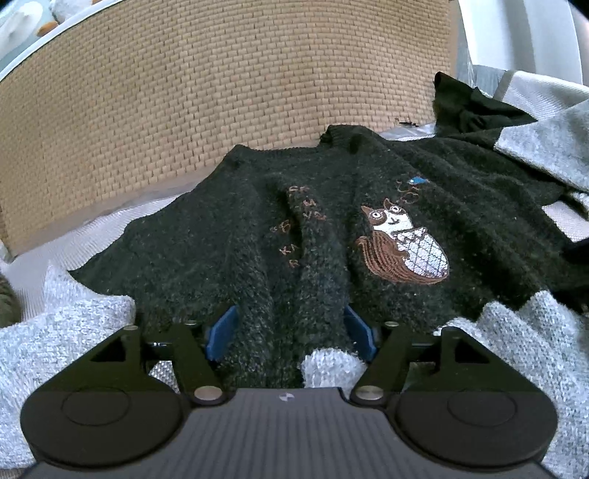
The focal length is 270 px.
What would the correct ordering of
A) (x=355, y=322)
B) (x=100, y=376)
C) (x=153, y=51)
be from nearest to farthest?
(x=100, y=376), (x=355, y=322), (x=153, y=51)

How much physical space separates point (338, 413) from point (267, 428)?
1.7 centimetres

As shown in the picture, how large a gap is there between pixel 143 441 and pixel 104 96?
526 millimetres

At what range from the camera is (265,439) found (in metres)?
0.047

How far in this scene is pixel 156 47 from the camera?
348 mm

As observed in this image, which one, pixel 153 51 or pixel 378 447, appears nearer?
pixel 378 447

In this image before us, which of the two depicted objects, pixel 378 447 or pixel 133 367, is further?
pixel 133 367

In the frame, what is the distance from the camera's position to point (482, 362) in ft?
0.233

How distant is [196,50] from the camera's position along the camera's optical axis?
0.379 metres

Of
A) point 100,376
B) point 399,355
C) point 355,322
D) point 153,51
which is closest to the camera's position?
point 100,376

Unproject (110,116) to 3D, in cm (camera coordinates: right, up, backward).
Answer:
(-32.5, 22.1, -36.1)

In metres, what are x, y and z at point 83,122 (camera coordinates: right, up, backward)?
(-0.378, 0.214, -0.339)

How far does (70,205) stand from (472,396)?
0.569 m

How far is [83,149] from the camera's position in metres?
0.355

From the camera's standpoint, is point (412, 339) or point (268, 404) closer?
point (268, 404)

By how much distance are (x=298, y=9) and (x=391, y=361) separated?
24.10 inches

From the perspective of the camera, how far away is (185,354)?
8.2 centimetres

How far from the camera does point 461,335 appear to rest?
8.7cm

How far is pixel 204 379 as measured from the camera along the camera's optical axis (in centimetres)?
6.9

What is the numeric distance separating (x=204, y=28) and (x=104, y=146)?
0.283 m

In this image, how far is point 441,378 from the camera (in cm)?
6.4

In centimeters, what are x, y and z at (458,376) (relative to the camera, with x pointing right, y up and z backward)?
(4.7, -3.9, -6.2)

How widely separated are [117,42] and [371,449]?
1.953 ft
